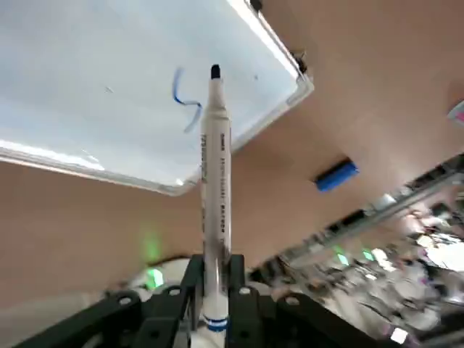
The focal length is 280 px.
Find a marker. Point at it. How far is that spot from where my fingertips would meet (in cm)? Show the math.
Where the fingertips would meet: pixel (218, 269), depth: about 15.6 cm
Marker: pixel (217, 188), depth: about 13.8 cm
Ahead = object depth - fingertip depth = 13.8 - 15.6 = -1.8 cm
Right of the fingertips: about 0.1 cm
Down from the fingertips: about -4.6 cm
Distance = sqrt(ahead^2 + right^2 + down^2) = sqrt((-1.8)^2 + 0.1^2 + (-4.6)^2) = 4.9 cm
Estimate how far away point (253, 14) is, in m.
0.29
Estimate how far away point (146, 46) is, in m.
0.28
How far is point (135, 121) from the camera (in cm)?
34.6
